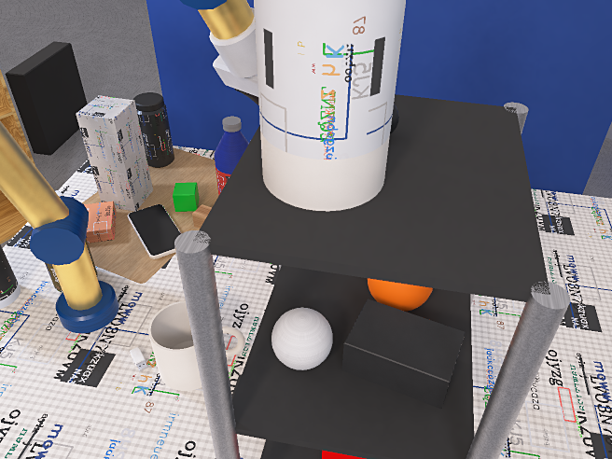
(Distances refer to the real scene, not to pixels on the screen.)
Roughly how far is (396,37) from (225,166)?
2.112ft

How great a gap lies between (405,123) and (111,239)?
0.689 m

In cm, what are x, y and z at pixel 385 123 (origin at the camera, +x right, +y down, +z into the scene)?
(5.0, -6.7, 34.3)

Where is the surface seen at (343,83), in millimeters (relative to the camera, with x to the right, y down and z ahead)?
(21, -82, 305)

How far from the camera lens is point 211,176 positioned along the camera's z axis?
114.4cm

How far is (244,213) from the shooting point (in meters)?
0.359

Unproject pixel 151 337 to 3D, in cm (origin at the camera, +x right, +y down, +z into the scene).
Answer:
(-19.8, 13.8, 71.1)

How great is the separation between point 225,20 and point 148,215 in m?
0.549

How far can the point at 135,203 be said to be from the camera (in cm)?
104.4

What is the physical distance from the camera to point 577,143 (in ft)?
4.506

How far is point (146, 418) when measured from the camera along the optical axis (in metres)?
0.717

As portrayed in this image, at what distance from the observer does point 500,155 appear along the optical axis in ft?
1.372

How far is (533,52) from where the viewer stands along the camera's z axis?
1.257 m

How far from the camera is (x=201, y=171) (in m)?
1.159

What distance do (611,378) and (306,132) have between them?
2.210ft

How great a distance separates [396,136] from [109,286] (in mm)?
579

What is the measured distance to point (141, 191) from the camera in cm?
105.8
